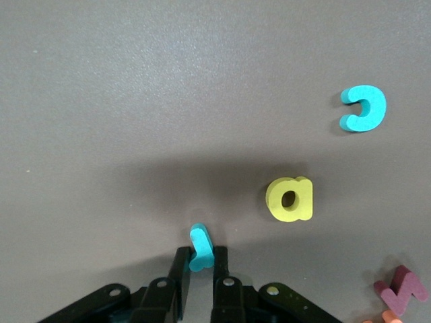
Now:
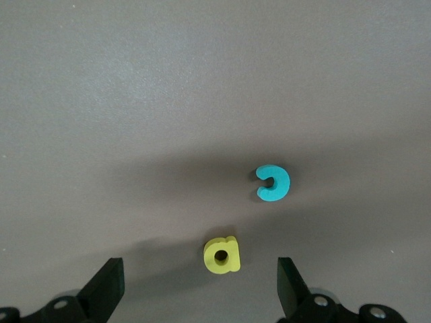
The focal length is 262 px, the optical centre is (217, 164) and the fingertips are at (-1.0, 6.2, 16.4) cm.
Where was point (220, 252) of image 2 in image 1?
[289, 193]
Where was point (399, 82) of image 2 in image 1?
out of view
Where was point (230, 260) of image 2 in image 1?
[301, 205]
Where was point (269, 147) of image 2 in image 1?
[360, 62]
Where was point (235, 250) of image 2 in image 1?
[307, 192]
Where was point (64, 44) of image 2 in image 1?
out of view
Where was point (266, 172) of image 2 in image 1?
[357, 93]
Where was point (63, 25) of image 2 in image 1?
out of view
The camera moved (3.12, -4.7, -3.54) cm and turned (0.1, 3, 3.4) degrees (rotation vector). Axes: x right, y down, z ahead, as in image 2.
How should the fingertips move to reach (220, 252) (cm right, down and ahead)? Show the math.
In image 1: (289, 193)
Lens distortion: small
Corrected for the turn = (289, 193) rotated by (-0.1, -3, -3.4) degrees = (276, 189)
Disparity in y = 189 - 252 = -63 px
Pixels from centre = 189 - 164 = 25 px
Depth = (focal length * move down - pixels from centre * move ahead) / disparity = (262 * (-4.7) - 25 * (-3.54)) / (-63) = (-1231.4 - (-88.5)) / (-63) = -1142.9 / (-63) = 18.1 cm
Right of the camera = (x - centre x) * depth / focal length = (220 - 217) * 18.1 / 262 = 0.2 cm
Down from the camera = (y - centre y) * depth / focal length = (252 - 164) * 18.1 / 262 = 6.1 cm
Offset = (right, down, depth) - fingertips = (0.2, 6.1, 18.1) - (-1.0, 6.2, 16.4) = (1.2, -0.1, 1.7) cm
Would closing now pinch that exact spot? no
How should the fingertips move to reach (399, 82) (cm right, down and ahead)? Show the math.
In image 1: out of view, so can't triangulate
Depth: about 17.8 cm
Right of the camera: about 12.5 cm
Down from the camera: about -5.7 cm
Offset = (right, down, depth) - fingertips = (12.5, -5.7, 17.8) - (-1.0, 6.2, 16.4) = (13.5, -11.9, 1.4) cm
Would closing now pinch that exact spot? no
